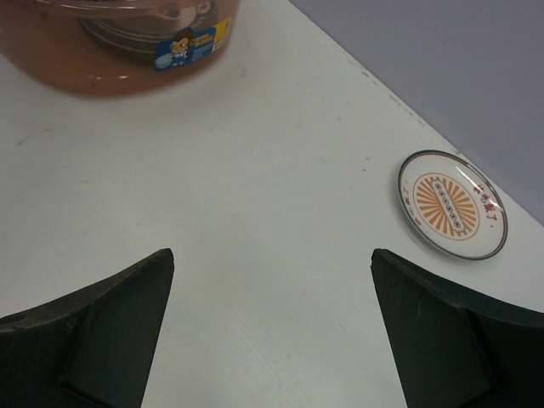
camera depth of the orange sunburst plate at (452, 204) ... 0.553m.
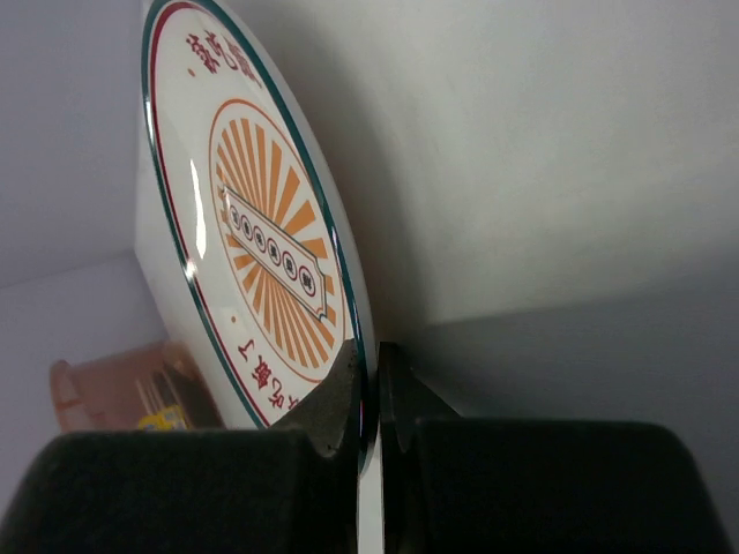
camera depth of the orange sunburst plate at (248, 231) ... 0.207m.
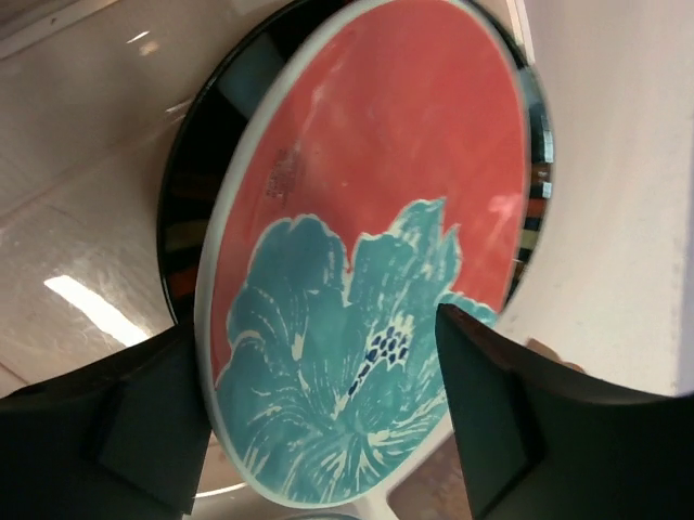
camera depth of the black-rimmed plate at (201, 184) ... 0.160m.
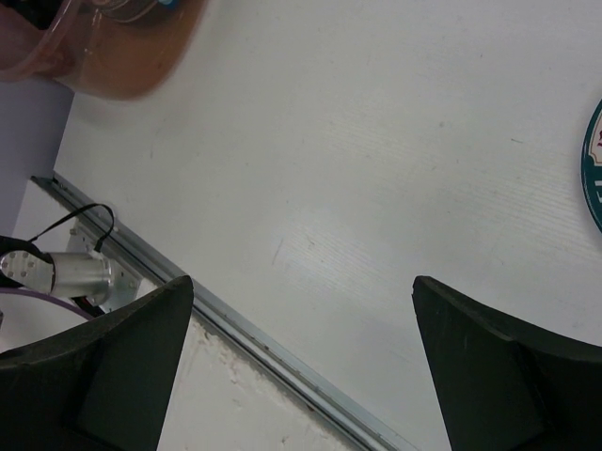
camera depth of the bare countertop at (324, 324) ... 0.371m.
